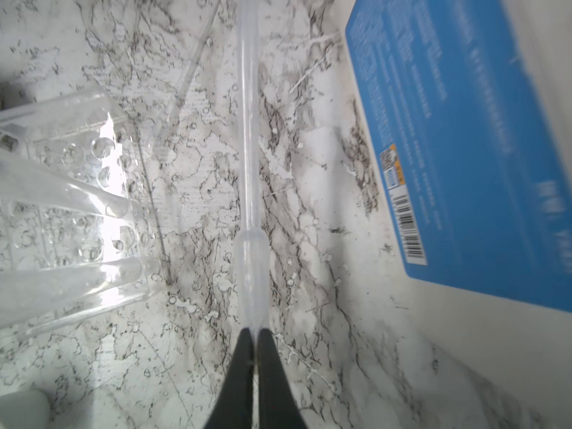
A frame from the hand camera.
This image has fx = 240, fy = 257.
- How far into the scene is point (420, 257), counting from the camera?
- About 170 millimeters from the camera.
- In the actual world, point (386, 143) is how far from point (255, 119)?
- Just about 99 millimeters.
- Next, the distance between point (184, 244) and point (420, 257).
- About 164 millimeters, straight-line.
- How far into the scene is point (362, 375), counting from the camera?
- Approximately 186 millimeters.
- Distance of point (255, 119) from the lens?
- 192 millimeters from the camera.
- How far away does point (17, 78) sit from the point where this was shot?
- 165 millimeters or so.
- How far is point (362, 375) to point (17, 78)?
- I get 344 millimeters.
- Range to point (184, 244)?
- Roughly 174 millimeters from the viewpoint.
